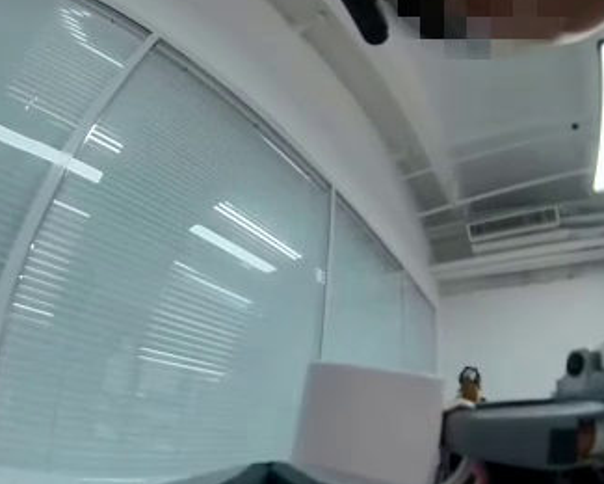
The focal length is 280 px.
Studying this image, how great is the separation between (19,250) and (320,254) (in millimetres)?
1309

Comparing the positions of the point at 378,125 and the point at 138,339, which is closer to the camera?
the point at 138,339

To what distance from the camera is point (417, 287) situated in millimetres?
2964

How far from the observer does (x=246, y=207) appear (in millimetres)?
1179

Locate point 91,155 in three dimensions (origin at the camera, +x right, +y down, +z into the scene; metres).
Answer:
(-0.589, -0.291, 0.705)

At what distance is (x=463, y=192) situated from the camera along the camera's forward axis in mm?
3259

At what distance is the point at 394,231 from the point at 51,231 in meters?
2.591

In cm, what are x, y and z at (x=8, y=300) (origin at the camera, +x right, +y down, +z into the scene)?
(-64.1, 8.1, 41.3)

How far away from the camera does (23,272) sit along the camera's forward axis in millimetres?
462

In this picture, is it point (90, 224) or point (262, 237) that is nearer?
point (90, 224)

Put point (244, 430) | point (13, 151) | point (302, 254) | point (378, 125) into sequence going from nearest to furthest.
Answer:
point (13, 151) → point (244, 430) → point (302, 254) → point (378, 125)

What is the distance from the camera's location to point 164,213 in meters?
0.850

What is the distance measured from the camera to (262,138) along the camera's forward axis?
1438 millimetres

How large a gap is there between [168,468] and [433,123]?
3181 millimetres

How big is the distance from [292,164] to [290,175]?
8.6cm

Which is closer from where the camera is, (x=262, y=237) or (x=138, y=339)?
(x=138, y=339)

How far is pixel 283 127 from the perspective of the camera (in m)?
1.592

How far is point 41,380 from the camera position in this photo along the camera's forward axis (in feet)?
1.337

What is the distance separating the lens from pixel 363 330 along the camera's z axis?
175.2 centimetres

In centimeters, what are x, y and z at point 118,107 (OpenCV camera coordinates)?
(-57.9, -49.0, 82.7)

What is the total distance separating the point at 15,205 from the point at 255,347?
87.9cm

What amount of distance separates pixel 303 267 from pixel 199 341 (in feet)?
2.287

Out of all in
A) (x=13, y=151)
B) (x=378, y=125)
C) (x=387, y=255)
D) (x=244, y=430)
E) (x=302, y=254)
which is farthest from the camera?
(x=378, y=125)
